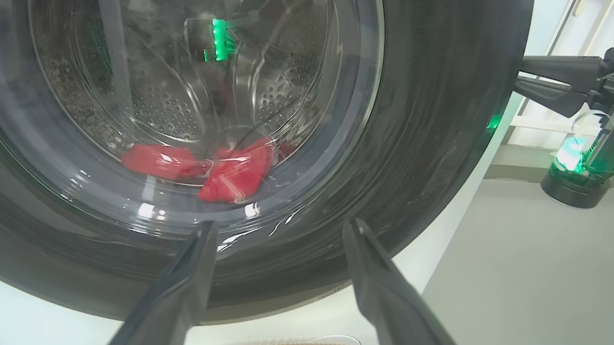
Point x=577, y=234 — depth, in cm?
I'd estimate 101.0 cm.
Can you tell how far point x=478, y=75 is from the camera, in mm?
Its depth is about 239 mm.
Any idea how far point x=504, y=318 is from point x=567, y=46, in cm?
I get 117.7 cm.
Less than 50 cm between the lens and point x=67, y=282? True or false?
True
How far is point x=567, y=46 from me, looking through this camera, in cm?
128.8 cm.
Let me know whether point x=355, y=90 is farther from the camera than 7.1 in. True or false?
True
